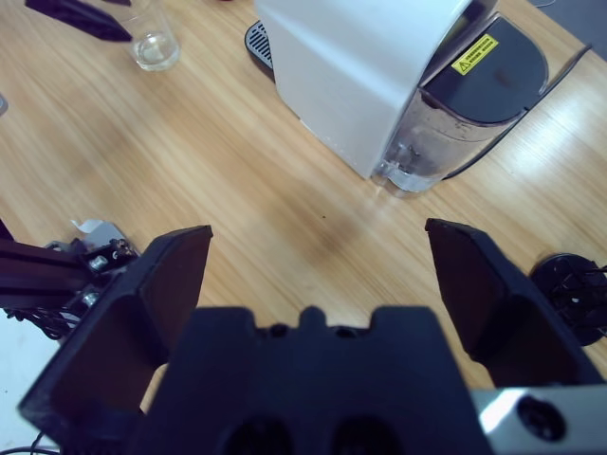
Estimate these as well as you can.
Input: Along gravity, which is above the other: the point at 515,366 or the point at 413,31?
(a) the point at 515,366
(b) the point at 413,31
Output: a
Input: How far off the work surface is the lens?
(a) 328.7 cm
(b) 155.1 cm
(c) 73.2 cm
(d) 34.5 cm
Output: d
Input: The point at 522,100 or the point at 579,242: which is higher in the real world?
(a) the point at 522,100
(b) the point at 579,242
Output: a
